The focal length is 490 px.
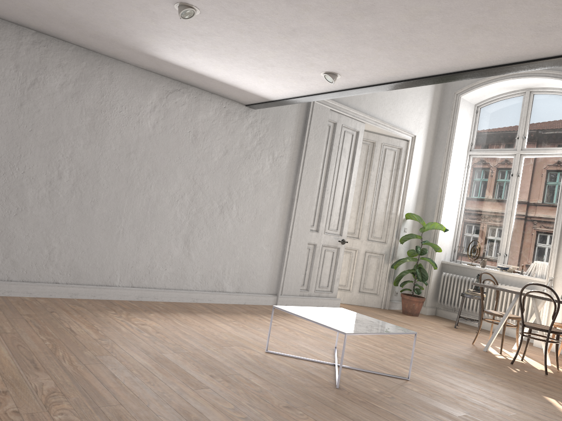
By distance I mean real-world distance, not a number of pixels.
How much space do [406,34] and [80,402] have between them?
9.69 feet

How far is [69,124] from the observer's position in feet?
15.6

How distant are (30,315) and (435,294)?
20.9 ft

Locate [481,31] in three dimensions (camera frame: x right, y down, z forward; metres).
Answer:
(1.24, -1.14, 3.02)

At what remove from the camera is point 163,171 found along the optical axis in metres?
5.39

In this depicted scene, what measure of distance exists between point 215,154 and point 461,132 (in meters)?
4.68

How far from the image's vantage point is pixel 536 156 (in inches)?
300

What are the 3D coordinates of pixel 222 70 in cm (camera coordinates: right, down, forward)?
(-57, -140, 474)

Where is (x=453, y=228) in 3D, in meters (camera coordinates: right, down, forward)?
(2.98, 0.25, 8.44)

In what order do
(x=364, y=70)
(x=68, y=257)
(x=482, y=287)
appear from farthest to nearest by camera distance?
(x=482, y=287), (x=68, y=257), (x=364, y=70)

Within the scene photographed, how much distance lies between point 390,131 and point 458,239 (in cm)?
232

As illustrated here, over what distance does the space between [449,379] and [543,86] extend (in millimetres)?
5531

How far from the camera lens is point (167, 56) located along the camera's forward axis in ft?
15.0

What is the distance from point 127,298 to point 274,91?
8.92ft

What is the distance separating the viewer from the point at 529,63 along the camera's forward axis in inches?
132

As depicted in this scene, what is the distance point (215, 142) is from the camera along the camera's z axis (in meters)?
5.78

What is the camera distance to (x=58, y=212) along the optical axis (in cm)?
476

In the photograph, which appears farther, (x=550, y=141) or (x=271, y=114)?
(x=550, y=141)

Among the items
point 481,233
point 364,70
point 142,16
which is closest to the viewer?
point 142,16

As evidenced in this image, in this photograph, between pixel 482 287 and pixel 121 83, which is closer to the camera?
pixel 121 83

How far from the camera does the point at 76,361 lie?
10.1ft

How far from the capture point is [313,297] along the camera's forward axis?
696cm

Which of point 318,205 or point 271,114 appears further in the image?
point 318,205
